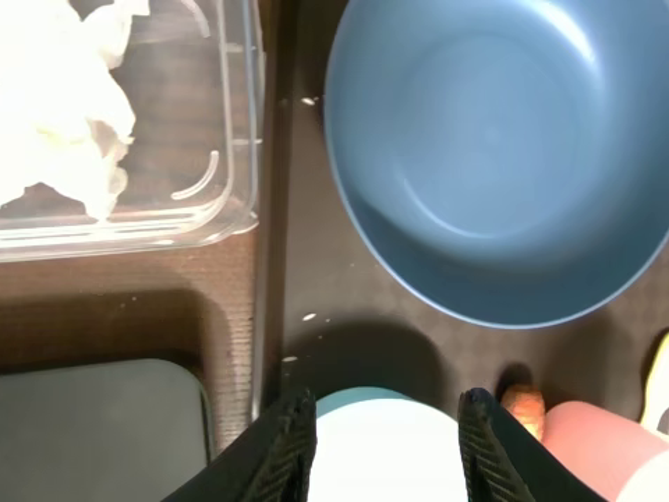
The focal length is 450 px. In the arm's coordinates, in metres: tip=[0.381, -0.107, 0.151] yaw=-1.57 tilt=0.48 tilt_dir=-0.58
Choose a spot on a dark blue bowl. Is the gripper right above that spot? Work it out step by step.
Dark blue bowl: pixel (513, 110)
Where the gripper would land: (305, 296)
Offset right in the picture ≈ 0.120 m
Offset up in the picture ≈ 0.107 m
Picture right, in the arm's axes = (cos(yaw), sin(yaw)) = (cos(-1.57), sin(-1.57)) = (0.001, -1.000)
Picture up, in the arm's axes = (-sin(yaw), cos(yaw)) = (1.000, 0.001)
Move = offset right × picture right + offset up × picture up = 0.120 × (0.001, -1.000) + 0.107 × (1.000, 0.001) = (0.107, -0.120) m
Target = tip + move = (0.381, -0.107) + (0.107, -0.120) = (0.488, -0.227) m
Length of the move = √(0.107² + (-0.120)²) = 0.161 m
Lined up (within 0.02 m)? 0.161 ≥ 0.02, so no
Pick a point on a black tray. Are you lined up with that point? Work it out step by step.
Black tray: pixel (349, 333)
Where the gripper would land: (305, 296)
Offset right in the picture ≈ 0.024 m
Offset up in the picture ≈ -0.022 m
Picture right, in the arm's axes = (cos(yaw), sin(yaw)) = (cos(-1.57), sin(-1.57)) = (0.001, -1.000)
Picture up, in the arm's axes = (-sin(yaw), cos(yaw)) = (1.000, 0.001)
Move = offset right × picture right + offset up × picture up = 0.024 × (0.001, -1.000) + (-0.022) × (1.000, 0.001) = (-0.022, -0.024) m
Target = tip + move = (0.381, -0.107) + (-0.022, -0.024) = (0.359, -0.131) m
Length of the move = √((-0.022)² + (-0.024)²) = 0.033 m
Lined up (within 0.02 m)? 0.033 ≥ 0.02, so no
